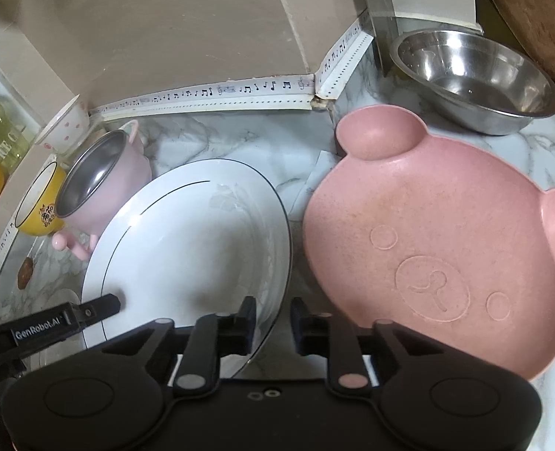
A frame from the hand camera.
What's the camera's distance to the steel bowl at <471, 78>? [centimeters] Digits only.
22.1
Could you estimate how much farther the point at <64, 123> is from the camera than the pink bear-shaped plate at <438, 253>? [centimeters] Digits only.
14.0
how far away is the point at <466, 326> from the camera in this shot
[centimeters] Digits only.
12.9
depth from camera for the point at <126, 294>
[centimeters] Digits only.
21.5
